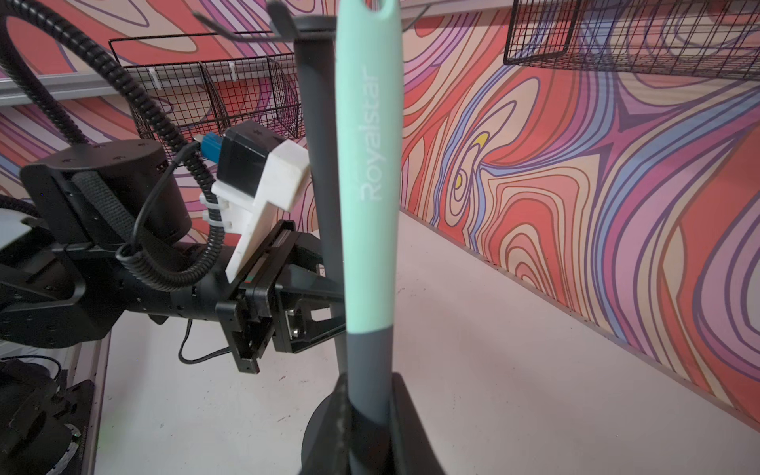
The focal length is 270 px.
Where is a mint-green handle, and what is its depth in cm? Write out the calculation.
Location: (362, 167)
Edges: (339, 166), (399, 166)
Span in pixels = 399 - 339 = 60 px
Actual span ≈ 1.2 cm
Distance from the camera = focal length × actual span / span in pixels = 270 × 1.2 / 60 = 5.4 cm
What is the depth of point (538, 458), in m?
0.329
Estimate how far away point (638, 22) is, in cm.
34.9
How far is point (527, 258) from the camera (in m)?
0.571
